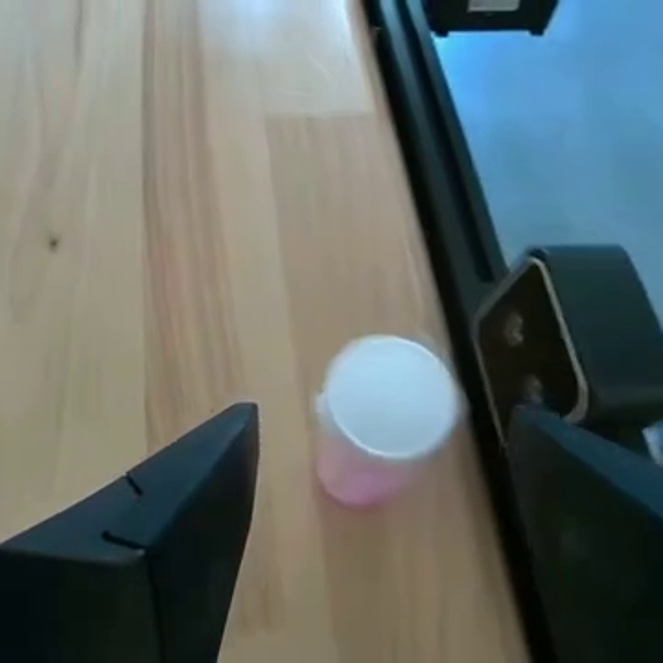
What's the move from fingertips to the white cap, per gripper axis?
right by 0.003m, up by 0.003m, forward by 0.016m
